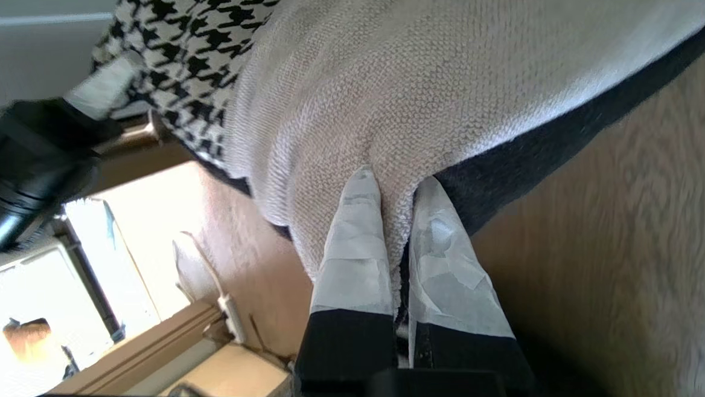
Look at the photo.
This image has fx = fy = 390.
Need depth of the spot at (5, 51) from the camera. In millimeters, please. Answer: approx. 432 mm
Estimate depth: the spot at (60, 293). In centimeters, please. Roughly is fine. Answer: approx. 316 cm
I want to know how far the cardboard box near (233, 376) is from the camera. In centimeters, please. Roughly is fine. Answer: approx. 143 cm
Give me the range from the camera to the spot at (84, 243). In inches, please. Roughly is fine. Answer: approx. 123 in
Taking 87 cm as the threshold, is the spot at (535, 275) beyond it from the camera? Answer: no
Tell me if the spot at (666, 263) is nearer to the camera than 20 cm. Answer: no
